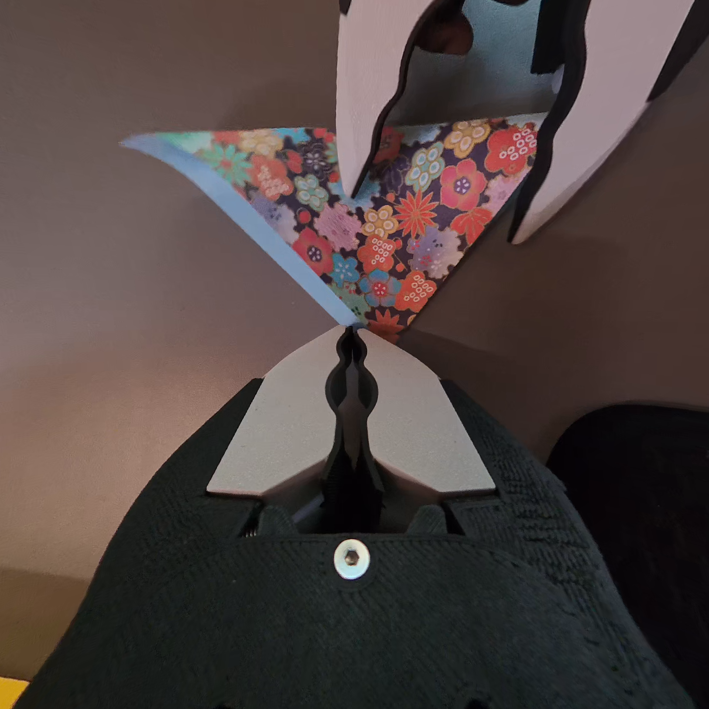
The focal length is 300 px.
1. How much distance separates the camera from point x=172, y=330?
About 14.7 cm.
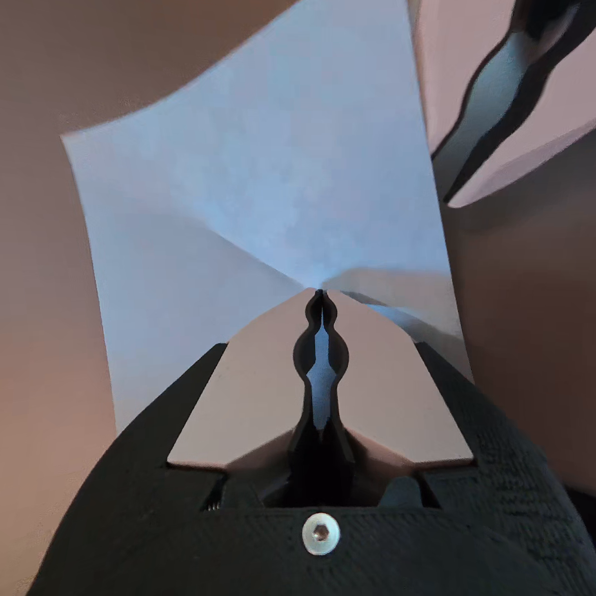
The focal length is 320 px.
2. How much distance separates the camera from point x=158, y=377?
About 14.0 cm.
